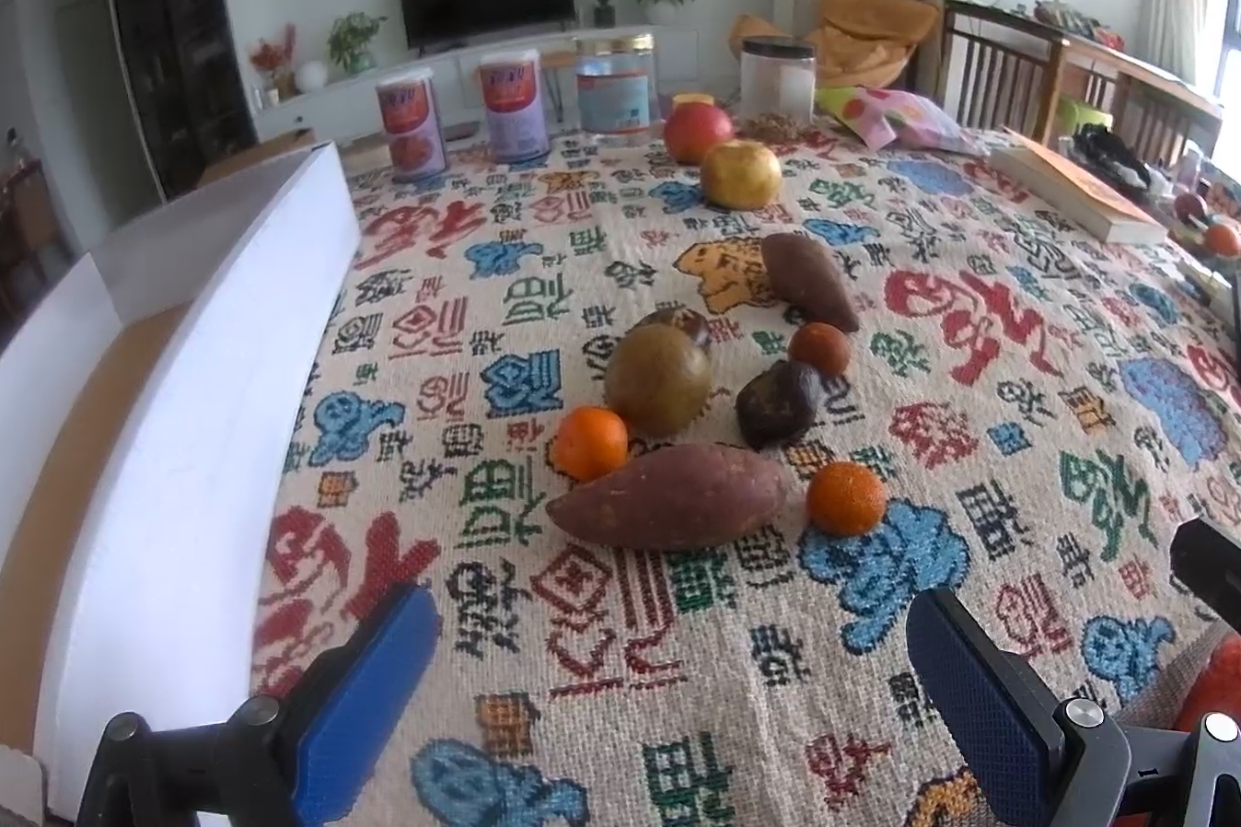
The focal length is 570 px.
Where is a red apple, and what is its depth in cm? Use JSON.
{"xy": [699, 127], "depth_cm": 47.8}
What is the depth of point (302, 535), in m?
0.229
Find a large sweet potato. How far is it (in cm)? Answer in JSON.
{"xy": [683, 497], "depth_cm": 20.5}
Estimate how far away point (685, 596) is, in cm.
21.1
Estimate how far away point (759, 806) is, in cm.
15.2
